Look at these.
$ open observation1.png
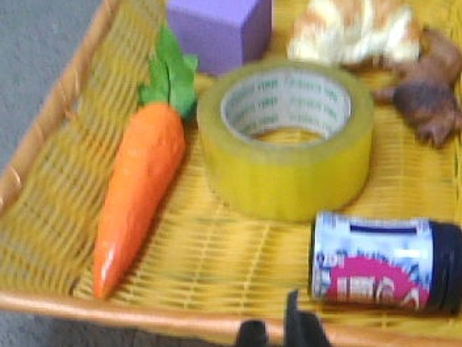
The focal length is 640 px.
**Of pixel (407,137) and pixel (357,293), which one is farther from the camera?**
Pixel (407,137)

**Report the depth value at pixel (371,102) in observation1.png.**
About 0.401 metres

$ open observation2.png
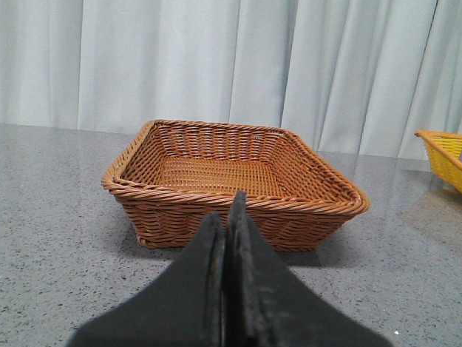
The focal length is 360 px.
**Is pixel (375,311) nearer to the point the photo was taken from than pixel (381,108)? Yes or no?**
Yes

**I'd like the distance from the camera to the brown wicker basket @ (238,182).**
About 0.513 metres

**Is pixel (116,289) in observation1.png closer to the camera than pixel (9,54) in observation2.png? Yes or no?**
Yes

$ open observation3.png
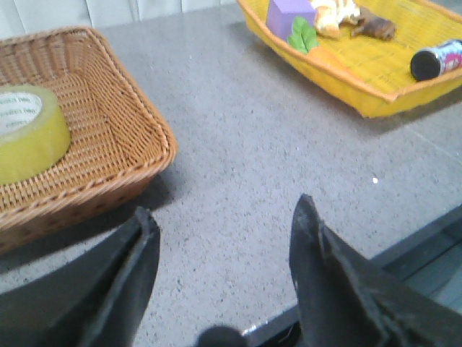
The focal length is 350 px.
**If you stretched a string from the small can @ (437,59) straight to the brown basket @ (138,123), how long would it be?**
About 0.411 metres

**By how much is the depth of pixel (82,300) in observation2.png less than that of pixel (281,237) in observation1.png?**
0.129 metres

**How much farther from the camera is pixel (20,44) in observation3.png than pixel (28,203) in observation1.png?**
0.130 metres

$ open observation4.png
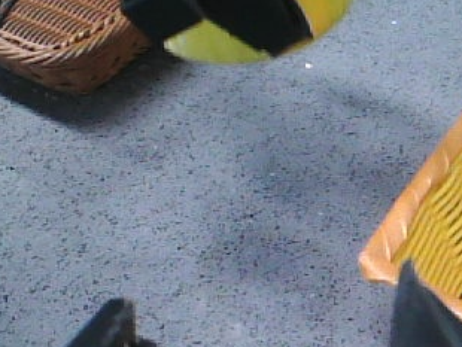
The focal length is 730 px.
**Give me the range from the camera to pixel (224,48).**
About 0.309 metres

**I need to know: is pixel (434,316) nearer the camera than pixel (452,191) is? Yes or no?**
Yes

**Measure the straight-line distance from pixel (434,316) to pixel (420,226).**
About 0.248 metres

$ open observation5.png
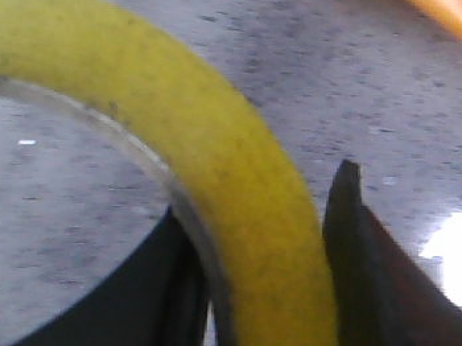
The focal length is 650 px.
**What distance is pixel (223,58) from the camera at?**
About 0.267 metres

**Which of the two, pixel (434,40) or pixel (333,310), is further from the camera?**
Pixel (434,40)

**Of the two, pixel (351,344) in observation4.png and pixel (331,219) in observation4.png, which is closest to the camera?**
Pixel (351,344) in observation4.png

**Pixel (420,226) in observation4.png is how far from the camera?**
About 0.339 metres

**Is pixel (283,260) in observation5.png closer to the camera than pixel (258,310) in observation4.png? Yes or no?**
Yes

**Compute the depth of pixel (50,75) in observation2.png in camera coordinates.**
About 0.732 metres

